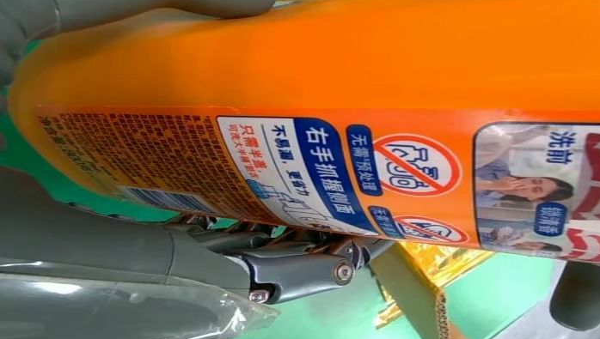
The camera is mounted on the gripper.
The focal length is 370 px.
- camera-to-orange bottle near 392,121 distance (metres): 0.083
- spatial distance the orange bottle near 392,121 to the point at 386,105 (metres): 0.004
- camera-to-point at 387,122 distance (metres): 0.083
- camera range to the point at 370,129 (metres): 0.086
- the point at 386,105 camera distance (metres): 0.082
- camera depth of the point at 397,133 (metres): 0.084
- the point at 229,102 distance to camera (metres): 0.097
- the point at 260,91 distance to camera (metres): 0.094
